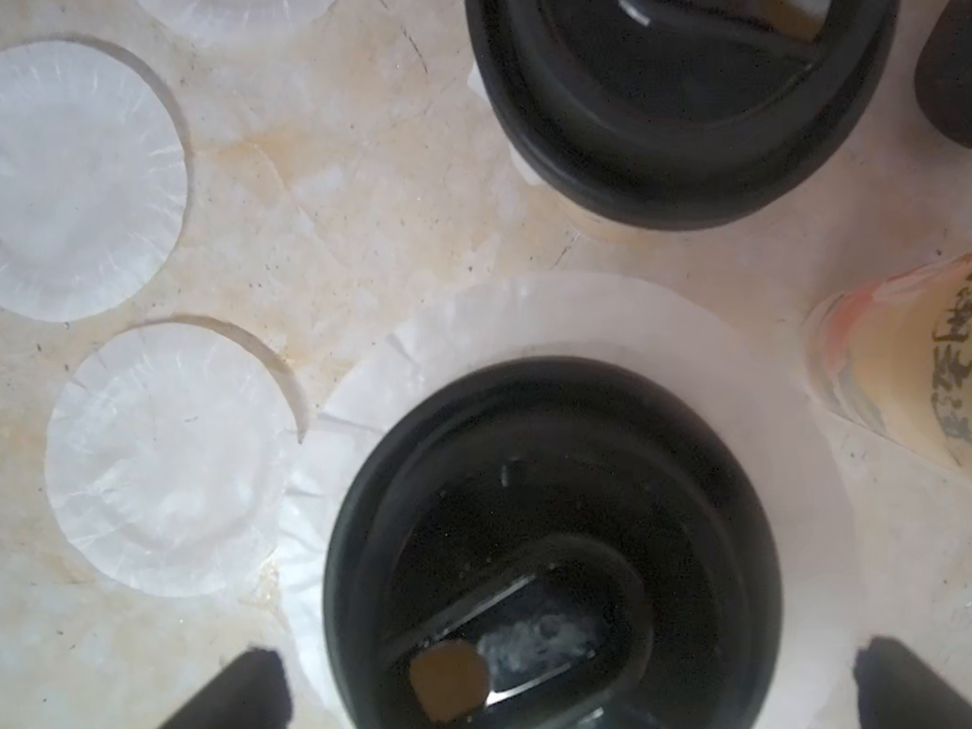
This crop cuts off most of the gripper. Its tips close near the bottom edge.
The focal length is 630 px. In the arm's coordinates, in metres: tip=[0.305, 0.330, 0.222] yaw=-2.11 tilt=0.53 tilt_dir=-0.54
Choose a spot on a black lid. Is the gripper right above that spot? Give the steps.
Black lid: pixel (554, 592)
Spot straight below the gripper: (566, 645)
Error right in the picture: about -0.003 m
Error up in the picture: about 0.009 m
Picture right, in the arm's axes = (cos(yaw), sin(yaw)) = (cos(-2.11), sin(-2.11)) = (-0.513, -0.858)
Picture up, in the arm's axes = (-sin(yaw), cos(yaw)) = (0.858, -0.513)
Move = error right * picture right + error up * picture up = -0.003 * (-0.513, -0.858) + 0.009 * (0.858, -0.513) = (0.009, -0.002) m
New position = tip + move = (0.305, 0.330) + (0.009, -0.002) = (0.314, 0.328) m
Length of the move = sqrt(0.009^2 + (-0.002)^2) = 0.009 m
Lined up (within 0.02 m)? 0.009 < 0.02, so yes
